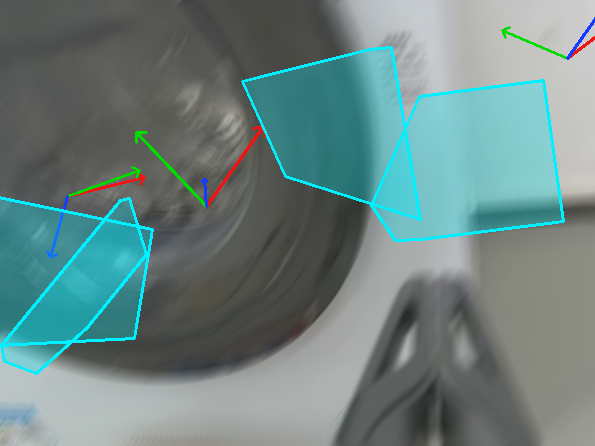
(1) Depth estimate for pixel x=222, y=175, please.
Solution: 21.6 inches
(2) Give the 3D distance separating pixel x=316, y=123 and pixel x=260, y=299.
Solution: 6.8 inches
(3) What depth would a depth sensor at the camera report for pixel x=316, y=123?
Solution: 16.2 inches
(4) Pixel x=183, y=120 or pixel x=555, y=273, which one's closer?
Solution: pixel x=183, y=120
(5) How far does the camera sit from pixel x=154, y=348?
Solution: 22.5 inches
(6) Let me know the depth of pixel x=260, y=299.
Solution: 20.1 inches
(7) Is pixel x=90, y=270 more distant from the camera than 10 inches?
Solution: yes
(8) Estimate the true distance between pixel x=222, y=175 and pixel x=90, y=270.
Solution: 6.5 inches
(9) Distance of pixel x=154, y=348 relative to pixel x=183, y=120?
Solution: 8.4 inches
